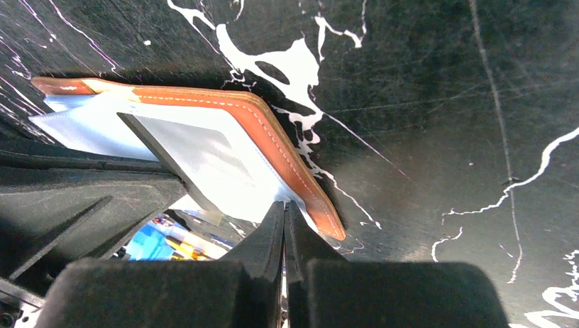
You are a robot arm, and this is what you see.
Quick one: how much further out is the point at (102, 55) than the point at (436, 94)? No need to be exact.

5 centimeters

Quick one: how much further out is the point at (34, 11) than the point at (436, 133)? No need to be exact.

3 centimeters

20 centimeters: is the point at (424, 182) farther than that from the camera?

No

